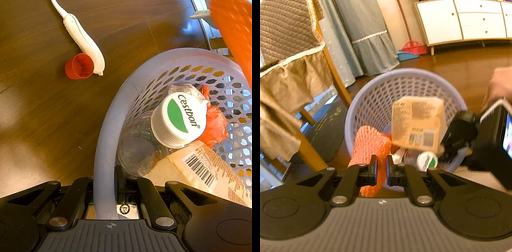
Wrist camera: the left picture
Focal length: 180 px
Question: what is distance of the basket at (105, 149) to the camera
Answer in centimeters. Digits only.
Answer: 9.4

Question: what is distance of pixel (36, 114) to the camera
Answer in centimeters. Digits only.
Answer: 23.5

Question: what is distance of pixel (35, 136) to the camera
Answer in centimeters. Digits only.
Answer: 23.5

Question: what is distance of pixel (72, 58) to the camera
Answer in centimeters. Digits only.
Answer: 25.3

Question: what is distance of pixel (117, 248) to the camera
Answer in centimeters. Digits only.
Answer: 4.5

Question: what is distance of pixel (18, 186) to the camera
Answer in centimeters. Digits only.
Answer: 21.7

